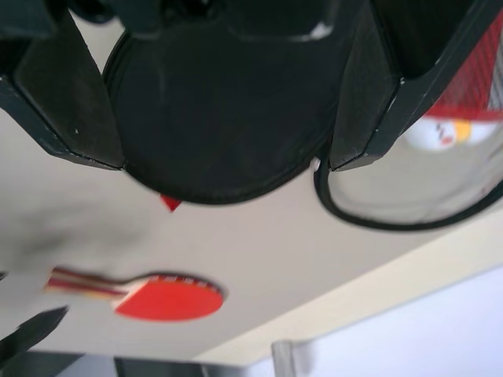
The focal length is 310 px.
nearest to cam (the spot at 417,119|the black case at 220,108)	spot at 417,119
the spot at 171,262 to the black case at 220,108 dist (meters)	0.24
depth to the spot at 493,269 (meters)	0.53
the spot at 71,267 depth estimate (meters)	0.39
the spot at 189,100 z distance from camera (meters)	0.23
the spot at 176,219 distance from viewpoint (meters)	0.34
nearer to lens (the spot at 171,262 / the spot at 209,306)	spot at 171,262
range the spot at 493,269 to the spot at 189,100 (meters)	0.59
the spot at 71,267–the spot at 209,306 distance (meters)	0.21
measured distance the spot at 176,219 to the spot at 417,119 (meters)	0.30
